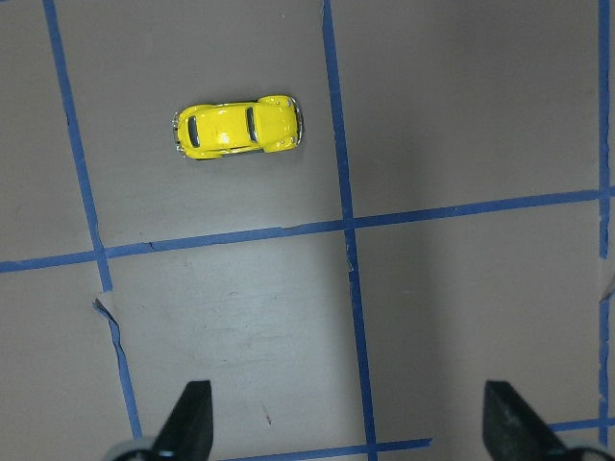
(1) Find the distance between the surface at x=416, y=15 and the surface at x=545, y=177. Answer in cm. Reply in plain English.
Solution: That's roughly 19.1 cm.
(2) Tell me the distance from the viewpoint to the surface at x=126, y=141. Answer in cm. Reply in plain English.
Solution: Looks like 41.4 cm.
(3) please estimate depth for the surface at x=416, y=15
Answer in cm. Reply in plain English.
Solution: The surface at x=416, y=15 sits about 39.2 cm away.
